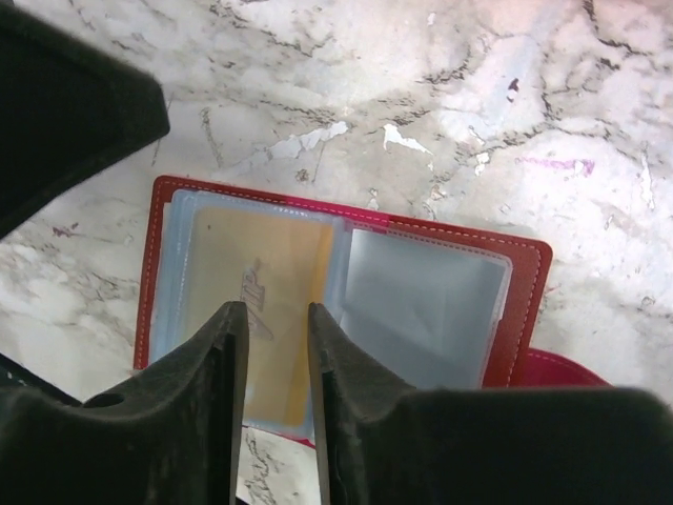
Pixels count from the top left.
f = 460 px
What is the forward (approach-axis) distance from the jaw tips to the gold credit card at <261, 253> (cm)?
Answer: Estimated 3.5cm.
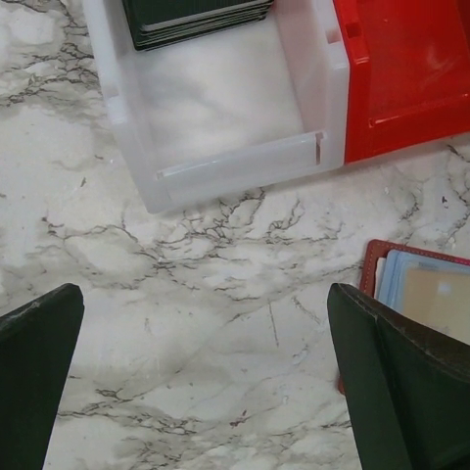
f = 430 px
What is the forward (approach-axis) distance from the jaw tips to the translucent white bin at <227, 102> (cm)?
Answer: Estimated 16.9cm.
